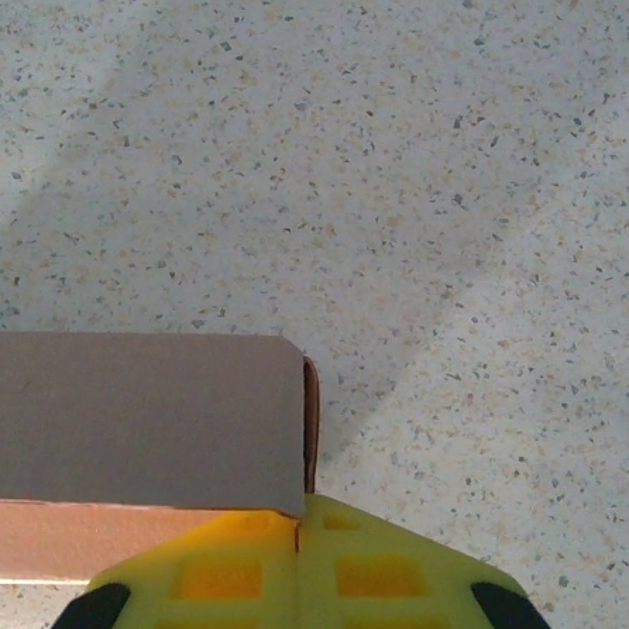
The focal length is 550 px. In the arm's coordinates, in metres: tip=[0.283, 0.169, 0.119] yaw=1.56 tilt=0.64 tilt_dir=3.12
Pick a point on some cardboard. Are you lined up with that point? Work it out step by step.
Cardboard: at (41, 457)
Going straight down, the gripper lands at: (295, 467)
Error right in the picture ≈ -0.039 m
Error up in the picture ≈ 0.013 m
Picture right, in the arm's axes = (cos(yaw), sin(yaw)) = (cos(1.56), sin(1.56)) = (0.011, 1.000)
Picture up, in the arm's axes = (-sin(yaw), cos(yaw)) = (-1.000, 0.011)
Move = error right * picture right + error up * picture up = -0.039 * (0.011, 1.000) + 0.013 * (-1.000, 0.011) = (-0.013, -0.039) m
New position = tip + move = (0.283, 0.169) + (-0.013, -0.039) = (0.270, 0.130) m
Length of the move = sqrt((-0.013)^2 + (-0.039)^2) = 0.041 m
Lined up (within 0.02 m)? 0.041 >= 0.02, so no
